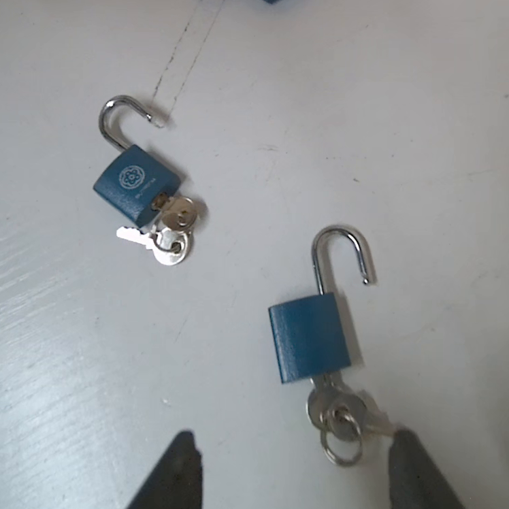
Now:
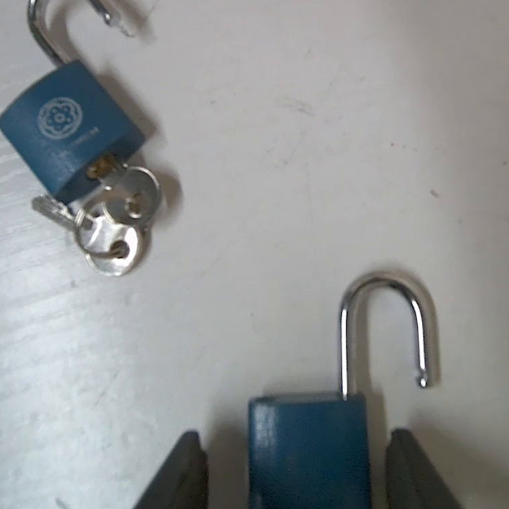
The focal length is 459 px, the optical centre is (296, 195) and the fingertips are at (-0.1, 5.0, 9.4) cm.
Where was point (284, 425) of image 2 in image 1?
[288, 314]
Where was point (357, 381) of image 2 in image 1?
[328, 286]
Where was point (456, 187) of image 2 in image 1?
[367, 174]
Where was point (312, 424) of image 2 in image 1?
[304, 310]
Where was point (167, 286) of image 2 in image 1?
[208, 262]
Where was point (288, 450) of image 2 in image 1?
[293, 326]
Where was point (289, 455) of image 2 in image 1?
[295, 328]
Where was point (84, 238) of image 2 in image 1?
[155, 243]
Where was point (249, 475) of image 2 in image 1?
[274, 347]
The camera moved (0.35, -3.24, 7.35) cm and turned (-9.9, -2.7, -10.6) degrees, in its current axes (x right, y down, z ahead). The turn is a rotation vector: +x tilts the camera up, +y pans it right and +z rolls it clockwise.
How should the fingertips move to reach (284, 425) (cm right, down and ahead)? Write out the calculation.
Match in image 1: (288, 314)
Lens distortion: small
With the camera's turn undone = (288, 314) rotated by (9.9, 2.7, 10.6) degrees = (296, 231)
Shift in y = 231 - 425 = -194 px
Pixels from centre = 231 - 195 = 36 px
Depth = (focal length * move down - pixels from centre * move ahead) / shift = (459 * (-3.24) - 36 * 7.35) / (-194) = (-1487.16 - 264.6) / (-194) = -1751.76 / (-194) = 9.0 cm
Right of the camera: about -0.2 cm
Down from the camera: about 4.3 cm
Offset = (right, down, depth) - fingertips = (-0.2, 4.3, 9.0) - (-0.1, 5.0, 9.4) = (-0.1, -0.7, -0.4) cm
Would the fingertips close on that exact spot? yes
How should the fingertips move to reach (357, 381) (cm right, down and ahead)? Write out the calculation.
Match in image 1: (328, 286)
Lens distortion: small
With the camera's turn undone = (328, 286) rotated by (9.9, 2.7, 10.6) degrees = (339, 212)
Shift in y = 212 - 381 = -169 px
Pixels from centre = 212 - 195 = 17 px
Depth = (focal length * move down - pixels from centre * move ahead) / shift = (459 * (-3.24) - 17 * 7.35) / (-169) = (-1487.16 - 124.95) / (-169) = -1612.11 / (-169) = 9.5 cm
Right of the camera: about 1.3 cm
Down from the camera: about 3.6 cm
Offset = (right, down, depth) - fingertips = (1.3, 3.6, 9.5) - (-0.1, 5.0, 9.4) = (1.4, -1.4, 0.1) cm
Would the fingertips close on that exact spot? maybe
